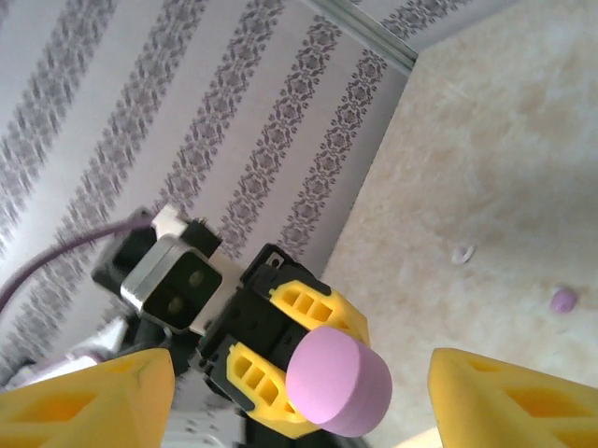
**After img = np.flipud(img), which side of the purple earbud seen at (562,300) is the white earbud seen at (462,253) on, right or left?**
left

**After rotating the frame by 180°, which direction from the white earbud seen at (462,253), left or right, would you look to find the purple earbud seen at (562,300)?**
left

